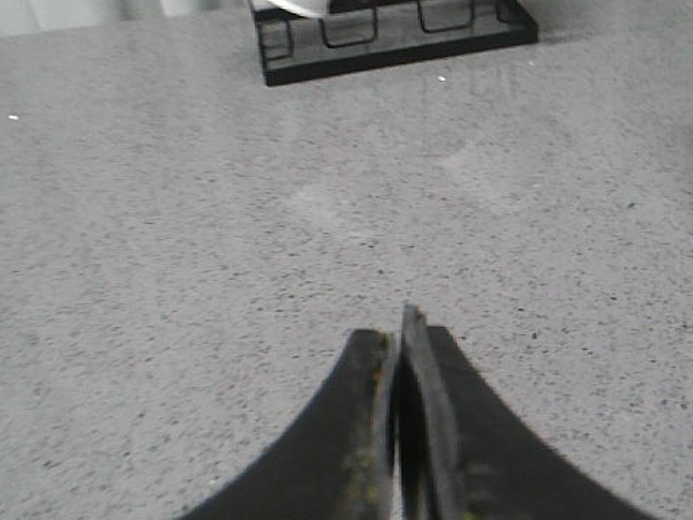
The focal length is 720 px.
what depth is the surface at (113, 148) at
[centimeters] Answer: 51.3cm.
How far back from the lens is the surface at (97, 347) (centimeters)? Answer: Looks like 36.4cm.
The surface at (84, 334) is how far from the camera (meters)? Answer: I'd estimate 0.373m.
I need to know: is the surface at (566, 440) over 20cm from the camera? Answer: Yes.
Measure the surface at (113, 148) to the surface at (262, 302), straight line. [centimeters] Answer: My estimate is 20.9cm.
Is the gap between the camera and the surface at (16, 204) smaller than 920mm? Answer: Yes.
